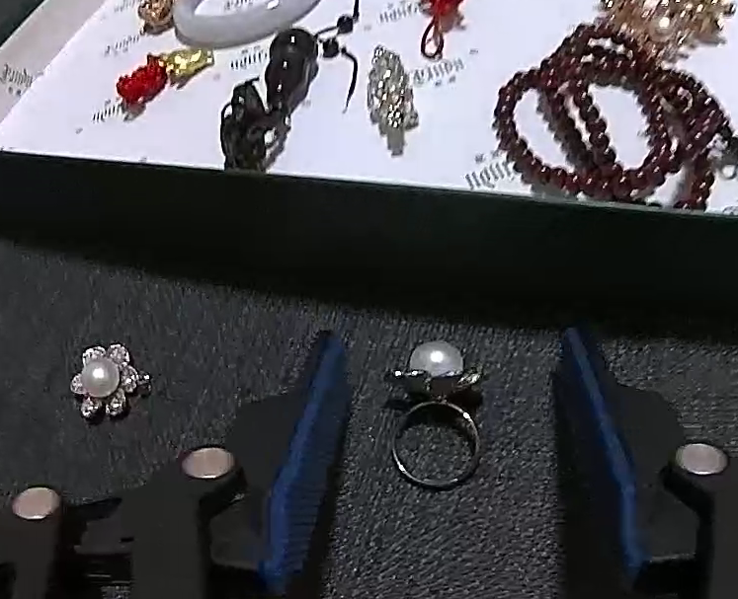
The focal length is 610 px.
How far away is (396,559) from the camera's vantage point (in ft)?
0.382

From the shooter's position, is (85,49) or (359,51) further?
(85,49)

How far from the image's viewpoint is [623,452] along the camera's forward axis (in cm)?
8.0

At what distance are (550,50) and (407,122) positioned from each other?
5.8 centimetres

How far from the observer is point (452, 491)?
12.1cm

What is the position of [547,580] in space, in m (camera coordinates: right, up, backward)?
(0.033, -0.057, -0.107)

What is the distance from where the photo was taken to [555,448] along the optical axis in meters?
0.121

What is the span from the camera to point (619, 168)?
141 millimetres

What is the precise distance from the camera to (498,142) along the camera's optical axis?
0.542 feet

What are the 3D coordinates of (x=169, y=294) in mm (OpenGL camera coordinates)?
(-55, 0, -162)

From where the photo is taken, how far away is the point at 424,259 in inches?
5.36

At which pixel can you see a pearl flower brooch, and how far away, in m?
(108,380), 0.144 m

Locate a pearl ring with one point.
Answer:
(434,408)

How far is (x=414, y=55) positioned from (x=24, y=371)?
162mm

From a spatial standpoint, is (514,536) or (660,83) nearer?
(514,536)

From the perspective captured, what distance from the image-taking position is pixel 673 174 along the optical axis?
13.9 centimetres

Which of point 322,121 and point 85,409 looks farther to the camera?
point 322,121

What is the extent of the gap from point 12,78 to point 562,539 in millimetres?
274

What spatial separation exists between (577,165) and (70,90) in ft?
0.681
